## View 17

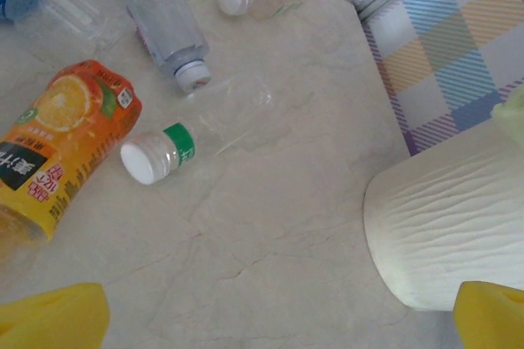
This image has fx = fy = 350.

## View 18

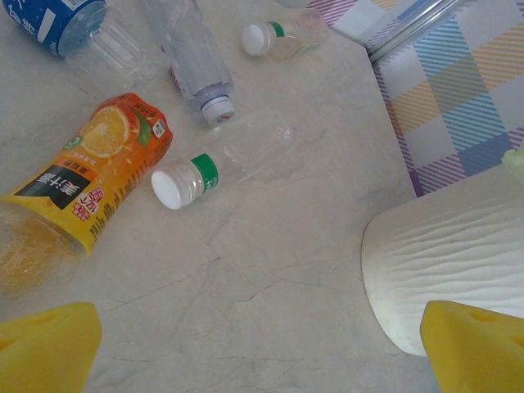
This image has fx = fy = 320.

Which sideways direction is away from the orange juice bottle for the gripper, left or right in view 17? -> right
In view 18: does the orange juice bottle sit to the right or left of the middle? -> left
